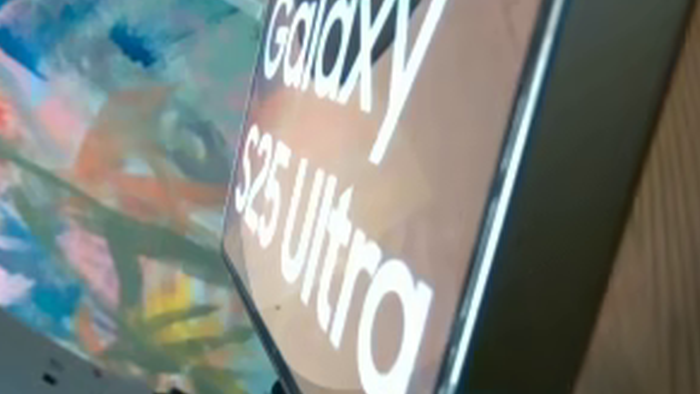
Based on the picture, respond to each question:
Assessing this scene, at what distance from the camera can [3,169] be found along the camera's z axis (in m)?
1.090

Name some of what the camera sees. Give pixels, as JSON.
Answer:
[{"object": "phone", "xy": [540, 99]}]

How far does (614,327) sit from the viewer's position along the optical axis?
38.9cm

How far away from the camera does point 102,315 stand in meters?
1.307

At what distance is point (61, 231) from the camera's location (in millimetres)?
1166

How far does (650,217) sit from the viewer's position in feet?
1.340

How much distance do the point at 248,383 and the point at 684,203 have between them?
1110 millimetres

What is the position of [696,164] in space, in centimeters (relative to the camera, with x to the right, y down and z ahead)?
(17.1, -1.5, 40.0)

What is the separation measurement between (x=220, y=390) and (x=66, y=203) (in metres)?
0.497

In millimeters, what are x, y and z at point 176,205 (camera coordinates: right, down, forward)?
(-246, 13, 1094)

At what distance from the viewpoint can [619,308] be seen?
1.295 feet

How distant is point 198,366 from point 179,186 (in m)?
0.448

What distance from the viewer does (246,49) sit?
0.903m

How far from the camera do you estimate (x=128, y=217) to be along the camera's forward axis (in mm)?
1125
